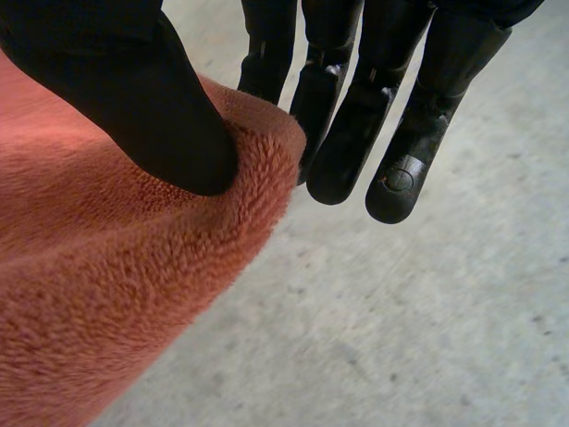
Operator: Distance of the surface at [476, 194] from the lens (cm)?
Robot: 66.9cm.
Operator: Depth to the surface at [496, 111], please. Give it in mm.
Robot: 746mm.
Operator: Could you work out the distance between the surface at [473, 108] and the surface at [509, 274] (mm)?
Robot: 341mm.
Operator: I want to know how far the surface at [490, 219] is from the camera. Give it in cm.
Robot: 65.1cm.
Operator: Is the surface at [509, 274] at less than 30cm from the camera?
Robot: No.
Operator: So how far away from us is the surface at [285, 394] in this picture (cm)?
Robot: 50.9cm.
